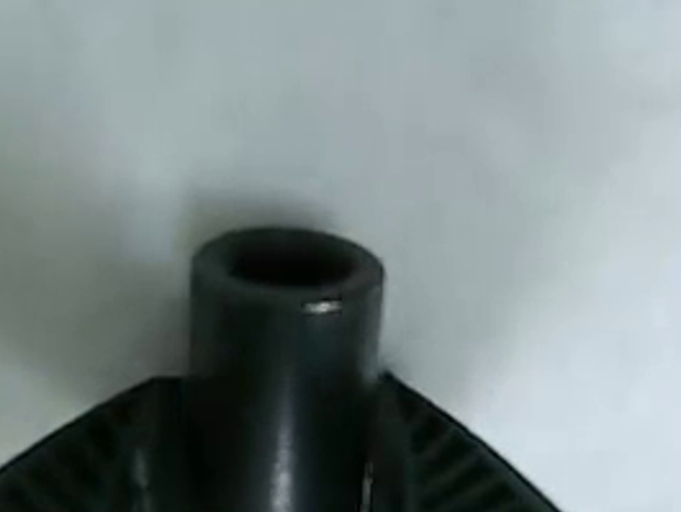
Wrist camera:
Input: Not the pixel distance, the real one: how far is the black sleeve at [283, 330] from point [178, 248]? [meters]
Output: ~0.027 m
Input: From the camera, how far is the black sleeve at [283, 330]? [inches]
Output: Looks like 4.7 in.
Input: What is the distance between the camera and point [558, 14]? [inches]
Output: 5.1 in from the camera.
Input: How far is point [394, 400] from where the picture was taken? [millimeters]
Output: Somewhere near 130 mm.
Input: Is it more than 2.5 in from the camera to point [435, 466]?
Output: yep
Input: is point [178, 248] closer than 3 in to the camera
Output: nope
